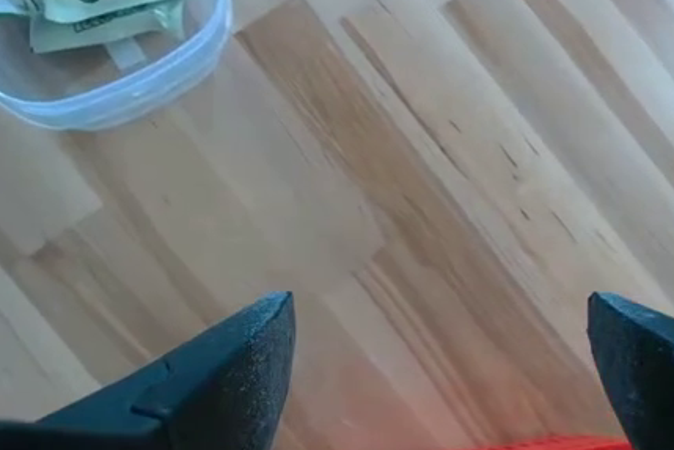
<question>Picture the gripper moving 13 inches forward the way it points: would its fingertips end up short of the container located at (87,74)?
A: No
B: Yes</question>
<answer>A</answer>
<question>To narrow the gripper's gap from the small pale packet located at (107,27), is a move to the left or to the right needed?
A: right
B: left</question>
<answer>B</answer>
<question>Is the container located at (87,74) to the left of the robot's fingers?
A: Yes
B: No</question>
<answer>A</answer>
